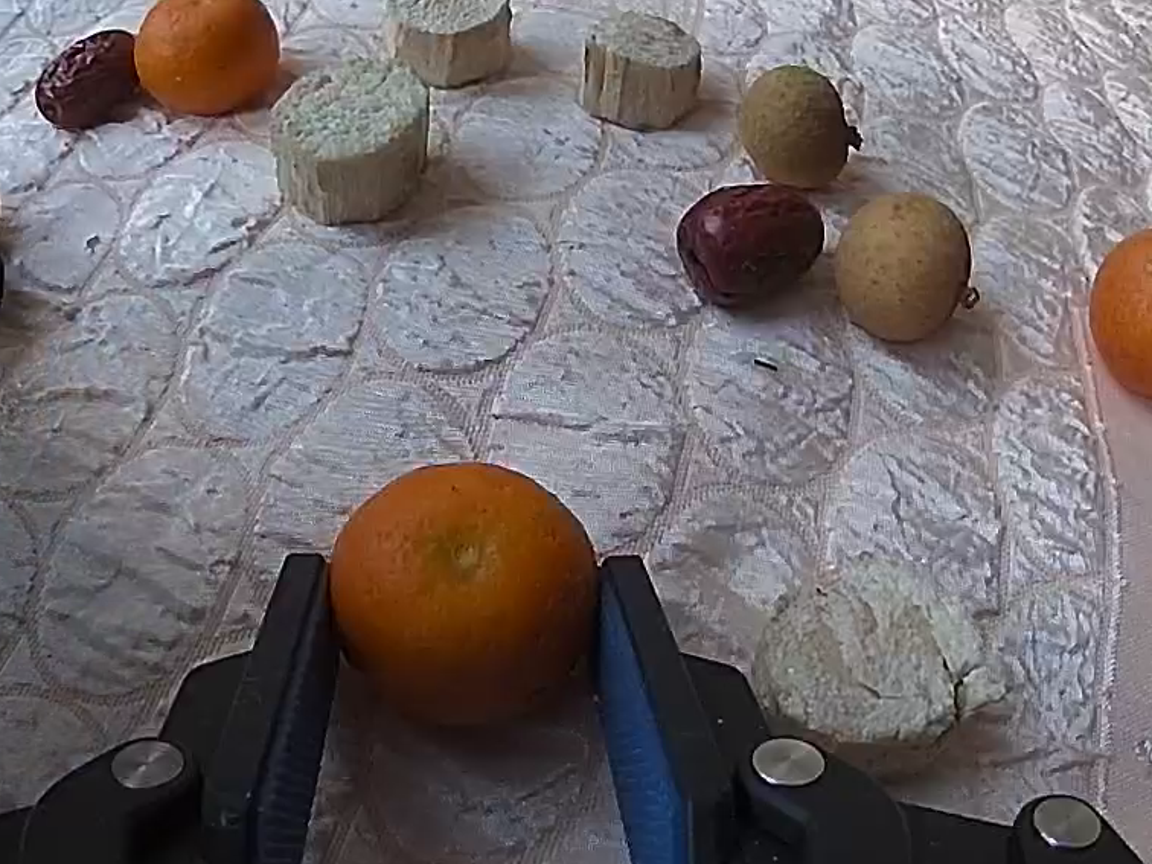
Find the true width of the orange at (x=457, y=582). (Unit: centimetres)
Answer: Looks like 3.1 cm.
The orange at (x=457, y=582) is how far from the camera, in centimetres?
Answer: 10.4 cm or so.
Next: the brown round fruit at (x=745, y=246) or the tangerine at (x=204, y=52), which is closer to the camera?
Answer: The closer one is the brown round fruit.
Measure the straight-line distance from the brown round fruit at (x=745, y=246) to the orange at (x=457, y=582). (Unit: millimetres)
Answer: roughly 86 mm
